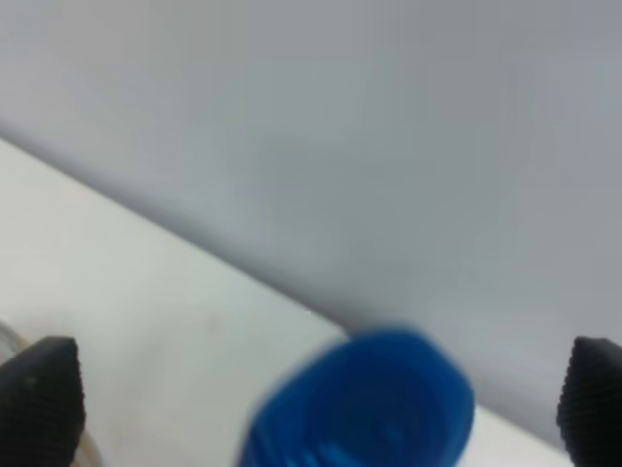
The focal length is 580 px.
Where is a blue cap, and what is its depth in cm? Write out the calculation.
Location: (383, 401)
Endpoints: (271, 398), (473, 398)
Size in pixels = 473 - 271 = 202 px
Real size: about 9.7 cm
Distance from the camera = focal length * real size / size in pixels = 580 * 9.7 / 202 = 27.9 cm
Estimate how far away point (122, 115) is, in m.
0.294
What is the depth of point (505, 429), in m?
0.276
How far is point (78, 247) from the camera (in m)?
0.328
